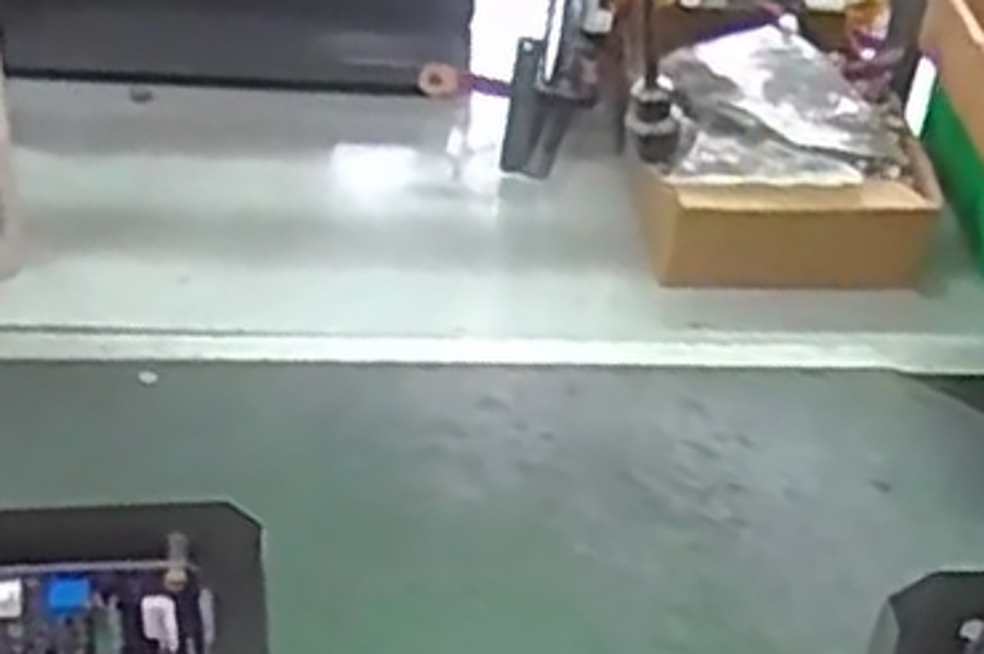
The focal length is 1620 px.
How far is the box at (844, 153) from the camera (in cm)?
87.8
